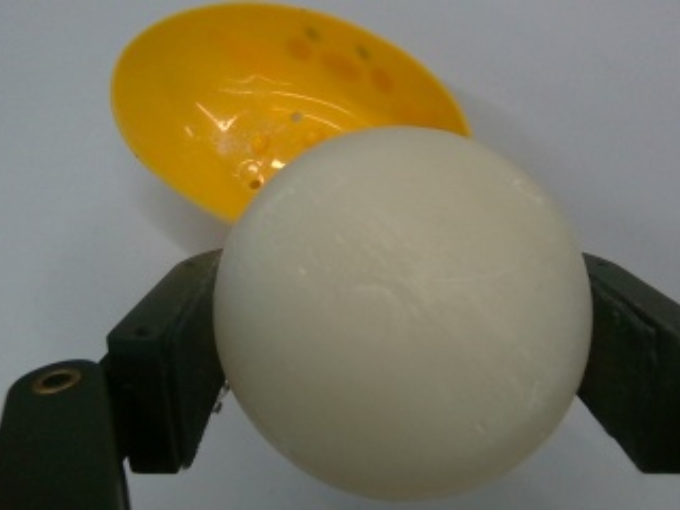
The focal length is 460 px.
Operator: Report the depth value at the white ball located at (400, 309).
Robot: 2.7 inches
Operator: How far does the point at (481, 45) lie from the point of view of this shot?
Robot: 8.0 inches
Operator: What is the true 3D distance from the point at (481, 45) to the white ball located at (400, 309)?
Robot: 6.9 inches
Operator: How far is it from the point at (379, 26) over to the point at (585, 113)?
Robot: 4.0 inches
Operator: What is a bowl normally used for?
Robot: A bowl is normally used for holding food or other small items.
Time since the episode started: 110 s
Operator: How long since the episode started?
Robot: It has been 110 s since the episode started.
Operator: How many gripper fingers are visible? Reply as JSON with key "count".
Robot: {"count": 2}
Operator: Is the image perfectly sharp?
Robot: No, the image looks somewhat soft and grainy.
